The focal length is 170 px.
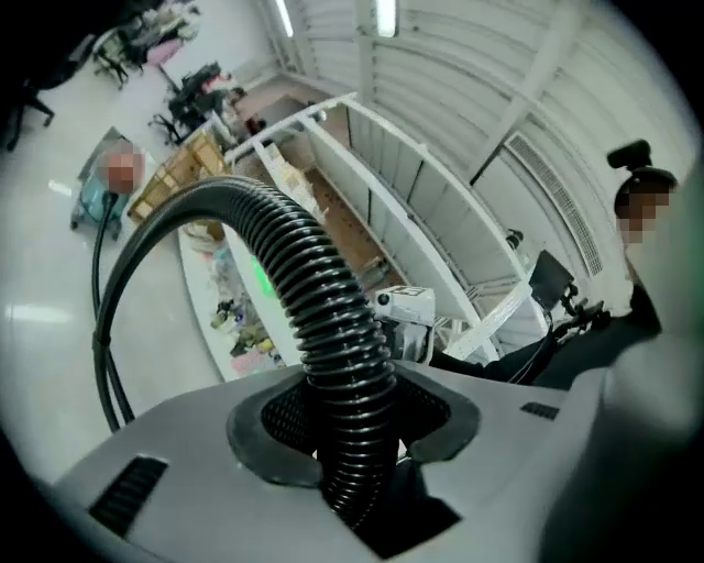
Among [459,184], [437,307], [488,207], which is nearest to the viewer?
[459,184]

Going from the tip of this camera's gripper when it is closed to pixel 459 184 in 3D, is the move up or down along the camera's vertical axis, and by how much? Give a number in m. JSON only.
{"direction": "up", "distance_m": 0.637}

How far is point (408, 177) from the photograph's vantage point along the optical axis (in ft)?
3.823

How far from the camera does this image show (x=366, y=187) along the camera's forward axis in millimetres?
925

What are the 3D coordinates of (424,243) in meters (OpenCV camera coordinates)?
(0.346, -0.185, 0.773)

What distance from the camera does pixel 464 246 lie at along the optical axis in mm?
1084

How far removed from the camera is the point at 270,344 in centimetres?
86.2

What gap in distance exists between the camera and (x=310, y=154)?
173.6 centimetres

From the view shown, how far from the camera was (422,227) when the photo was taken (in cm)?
140.2

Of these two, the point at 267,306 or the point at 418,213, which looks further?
the point at 418,213

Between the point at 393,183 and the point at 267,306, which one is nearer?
the point at 267,306

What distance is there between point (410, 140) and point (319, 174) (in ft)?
3.585

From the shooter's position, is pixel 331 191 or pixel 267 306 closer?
pixel 267 306

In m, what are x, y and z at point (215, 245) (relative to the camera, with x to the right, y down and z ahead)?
(-1.160, -0.296, 1.143)

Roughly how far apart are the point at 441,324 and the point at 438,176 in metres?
1.073

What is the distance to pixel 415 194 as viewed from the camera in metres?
1.245

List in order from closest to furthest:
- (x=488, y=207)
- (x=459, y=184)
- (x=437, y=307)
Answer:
1. (x=459, y=184)
2. (x=437, y=307)
3. (x=488, y=207)

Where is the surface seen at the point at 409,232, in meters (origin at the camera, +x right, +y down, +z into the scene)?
(0.278, -0.241, 0.784)

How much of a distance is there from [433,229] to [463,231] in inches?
13.60

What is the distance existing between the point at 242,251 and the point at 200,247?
54.6cm

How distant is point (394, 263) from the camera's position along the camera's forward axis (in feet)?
4.510

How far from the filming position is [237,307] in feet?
3.137

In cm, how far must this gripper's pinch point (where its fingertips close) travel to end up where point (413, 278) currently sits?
119.5

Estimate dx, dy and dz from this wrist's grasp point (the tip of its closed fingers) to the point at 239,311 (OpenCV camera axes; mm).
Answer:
(-747, 146, 835)

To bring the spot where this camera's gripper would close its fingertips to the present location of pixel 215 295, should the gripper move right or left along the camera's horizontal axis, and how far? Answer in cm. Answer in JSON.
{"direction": "left", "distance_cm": 93.9}

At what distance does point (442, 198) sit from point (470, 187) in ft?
2.782

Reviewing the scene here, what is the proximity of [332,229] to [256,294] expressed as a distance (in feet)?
3.142
